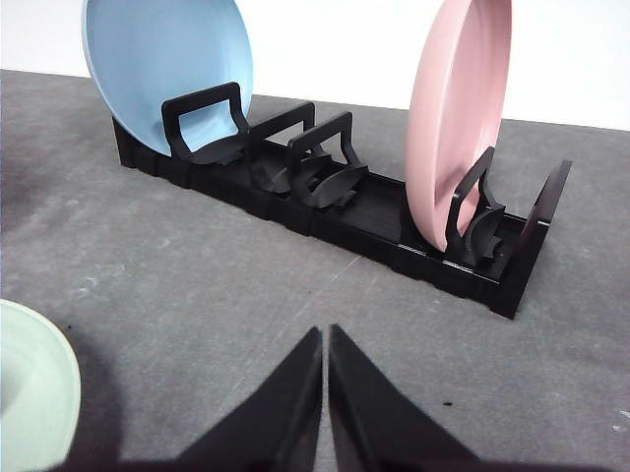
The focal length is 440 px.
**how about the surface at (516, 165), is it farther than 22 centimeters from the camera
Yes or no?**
yes

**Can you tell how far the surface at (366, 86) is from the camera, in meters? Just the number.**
0.686

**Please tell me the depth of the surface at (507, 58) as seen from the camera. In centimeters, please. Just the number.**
38.7

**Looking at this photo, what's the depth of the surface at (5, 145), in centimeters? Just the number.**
48.9

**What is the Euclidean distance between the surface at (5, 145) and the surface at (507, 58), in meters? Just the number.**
0.521

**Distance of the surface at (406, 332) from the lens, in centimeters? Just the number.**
29.4

